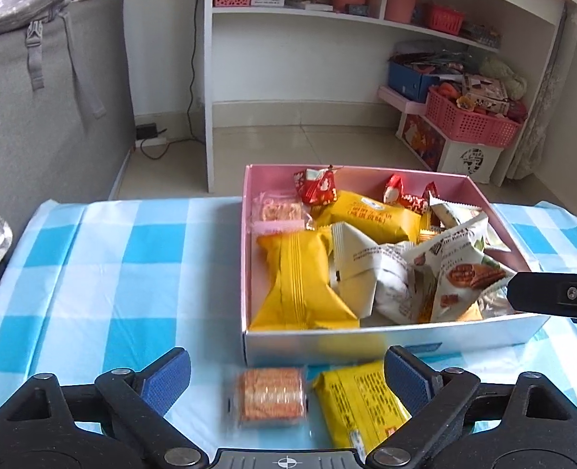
<question>What depth would a depth sensor at the camera report for pixel column 417, row 374? Answer in millimetres. Digits only.</question>
<answer>104</answer>
<question>depth check: pixel column 264, row 371 beyond pixel column 231, row 311? Write 1 for yes and 0 for no.</question>
<answer>0</answer>
<question>i need the depth for pixel column 202, row 255
Answer in millimetres. Digits only.</question>
<answer>310</answer>
<question>How much farther from the viewer is pixel column 529, row 21 than pixel column 551, row 354? Answer in millimetres. Digits only.</question>
<answer>542</answer>
<question>Find the depth of pixel column 4, row 165. Answer in millimetres. Digits only.</question>
<answer>330</answer>
<question>Quick check: how far is pixel column 4, row 165 from pixel column 231, row 311? Answer in millimetres. Digits only.</question>
<answer>344</answer>
<question>How far off is pixel column 202, row 255 from pixel column 551, row 354? Answer in millimetres. Digits only.</question>
<answer>337</answer>
<question>how far is it pixel column 417, row 374 to pixel column 264, row 371
Answer in millimetres. Digits only.</question>
<answer>133</answer>
